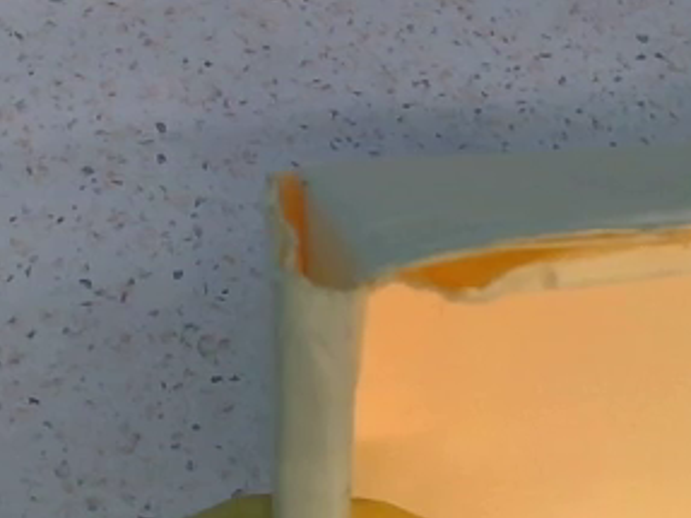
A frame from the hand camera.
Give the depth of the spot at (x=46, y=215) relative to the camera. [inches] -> 10.6
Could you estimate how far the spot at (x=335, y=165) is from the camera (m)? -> 0.287
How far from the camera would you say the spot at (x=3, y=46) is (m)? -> 0.299
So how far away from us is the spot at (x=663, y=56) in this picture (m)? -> 0.325
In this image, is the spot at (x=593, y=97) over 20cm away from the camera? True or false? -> true
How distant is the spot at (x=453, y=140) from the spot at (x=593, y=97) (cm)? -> 5.2
